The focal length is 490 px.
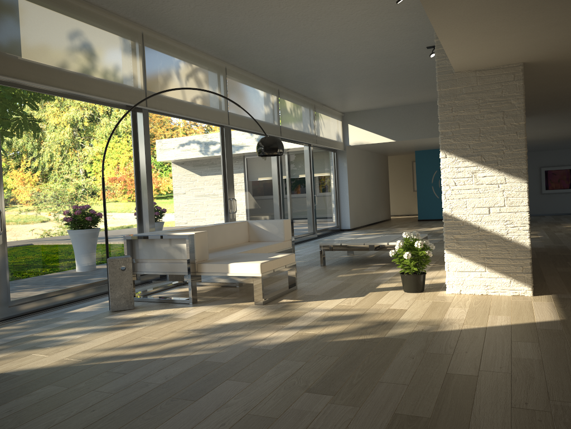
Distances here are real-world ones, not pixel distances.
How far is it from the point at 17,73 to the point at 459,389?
4.27m

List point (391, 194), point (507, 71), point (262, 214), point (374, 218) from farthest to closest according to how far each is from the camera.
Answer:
point (391, 194)
point (374, 218)
point (262, 214)
point (507, 71)

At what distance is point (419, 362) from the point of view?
269 centimetres

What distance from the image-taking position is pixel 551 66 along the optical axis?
14.1ft

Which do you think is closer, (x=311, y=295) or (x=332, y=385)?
(x=332, y=385)

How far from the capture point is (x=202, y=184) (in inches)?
275

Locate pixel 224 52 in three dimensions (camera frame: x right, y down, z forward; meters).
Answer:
(-0.86, -2.22, 7.07)

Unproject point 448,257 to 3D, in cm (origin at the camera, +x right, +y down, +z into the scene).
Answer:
(146, 44, 442)

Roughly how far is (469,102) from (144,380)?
11.2 ft

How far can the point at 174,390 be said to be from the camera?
247 cm

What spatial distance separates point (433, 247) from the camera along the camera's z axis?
182 inches

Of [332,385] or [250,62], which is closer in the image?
[332,385]

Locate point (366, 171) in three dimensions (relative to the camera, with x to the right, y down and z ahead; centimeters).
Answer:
(238, -106, 1448)

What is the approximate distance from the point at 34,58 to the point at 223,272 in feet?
8.53

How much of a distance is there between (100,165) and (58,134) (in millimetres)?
601

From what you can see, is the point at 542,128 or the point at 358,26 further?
the point at 542,128

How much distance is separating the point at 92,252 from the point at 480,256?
3.86 m

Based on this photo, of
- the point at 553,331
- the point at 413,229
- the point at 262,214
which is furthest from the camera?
the point at 413,229

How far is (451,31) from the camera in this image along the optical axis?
10.5ft

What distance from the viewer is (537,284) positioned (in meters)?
4.66

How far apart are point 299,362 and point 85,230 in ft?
10.7

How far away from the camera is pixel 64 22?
4818 mm

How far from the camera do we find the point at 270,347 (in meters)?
3.11
